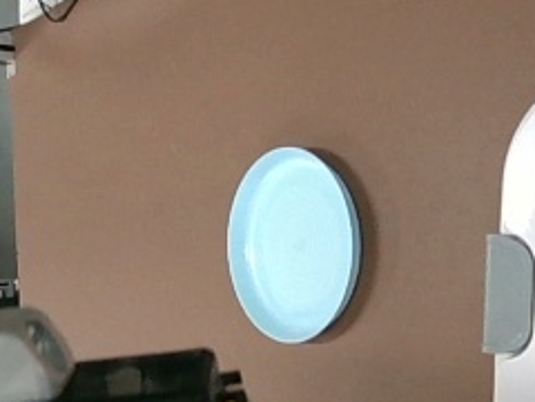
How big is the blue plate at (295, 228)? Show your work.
Physical size: about 18.4 cm
Opposite edges: (294, 148), (294, 342)
Size in pixels = 342 - 148 = 194 px
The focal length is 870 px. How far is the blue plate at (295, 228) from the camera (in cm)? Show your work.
Depth = focal length * physical size / size in pixels = 870 * 18.4 / 194 = 82.5 cm
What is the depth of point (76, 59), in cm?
123.2
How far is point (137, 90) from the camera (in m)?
1.089
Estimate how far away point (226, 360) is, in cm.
93.5
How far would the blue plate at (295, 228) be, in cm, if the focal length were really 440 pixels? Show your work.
Depth = focal length * physical size / size in pixels = 440 * 18.4 / 194 = 41.7 cm
